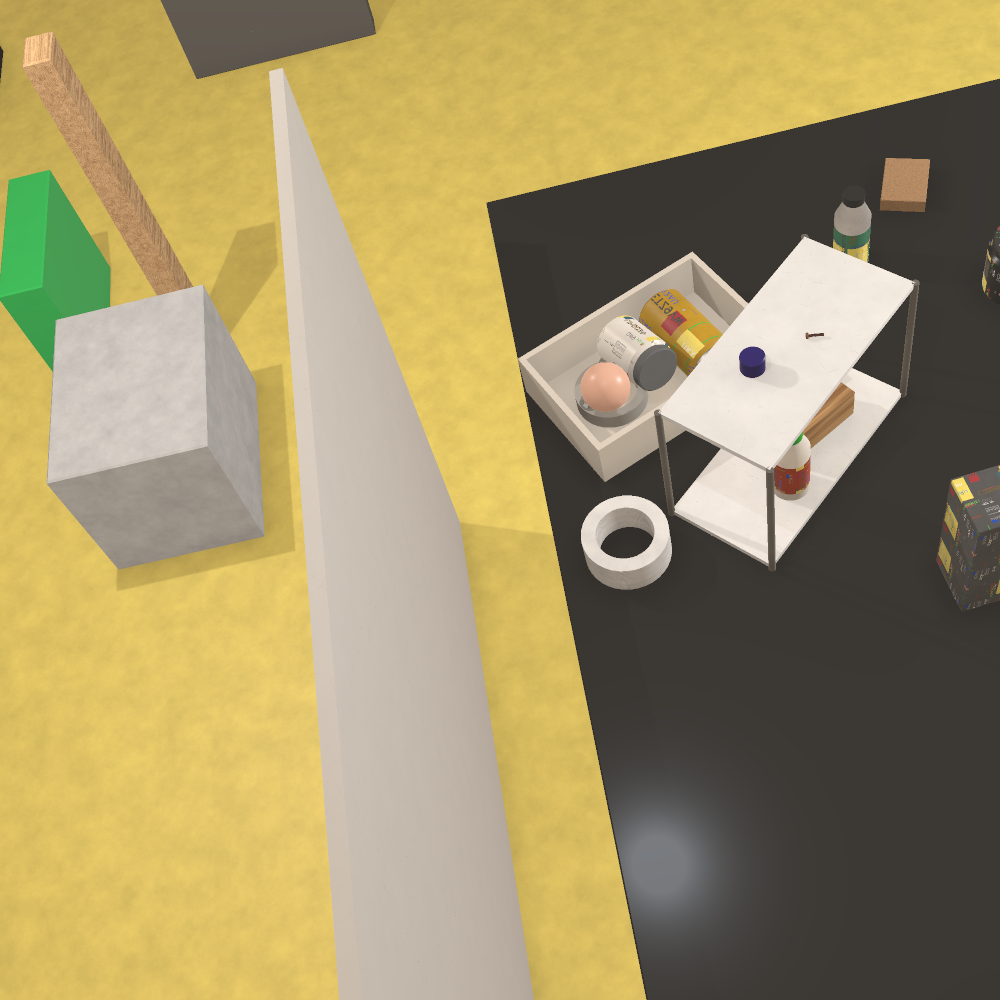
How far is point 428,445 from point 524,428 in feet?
1.40

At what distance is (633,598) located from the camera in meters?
1.71

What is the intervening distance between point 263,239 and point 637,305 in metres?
1.83

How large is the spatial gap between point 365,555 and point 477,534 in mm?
1212

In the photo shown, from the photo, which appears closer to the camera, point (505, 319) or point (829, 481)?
point (829, 481)

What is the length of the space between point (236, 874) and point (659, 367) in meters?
1.39

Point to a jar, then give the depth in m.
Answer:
[680, 327], 1.841 m

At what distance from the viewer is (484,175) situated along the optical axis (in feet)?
11.43

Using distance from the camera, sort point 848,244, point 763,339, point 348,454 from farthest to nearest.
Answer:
point 848,244 → point 348,454 → point 763,339

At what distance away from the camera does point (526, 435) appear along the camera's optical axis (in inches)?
118.44

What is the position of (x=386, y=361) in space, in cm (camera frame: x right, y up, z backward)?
(-19.5, 23.8, -230.1)

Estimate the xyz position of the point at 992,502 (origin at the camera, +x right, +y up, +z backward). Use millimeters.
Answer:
(547, -3, -1487)

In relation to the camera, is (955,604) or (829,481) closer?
(955,604)

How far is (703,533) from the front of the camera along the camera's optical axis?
1747 mm

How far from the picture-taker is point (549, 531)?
2861 millimetres

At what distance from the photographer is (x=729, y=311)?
74.48 inches

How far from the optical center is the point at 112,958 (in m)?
2.52

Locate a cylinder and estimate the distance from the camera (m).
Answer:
[752, 362], 1.571 m

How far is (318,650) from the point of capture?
1374 mm
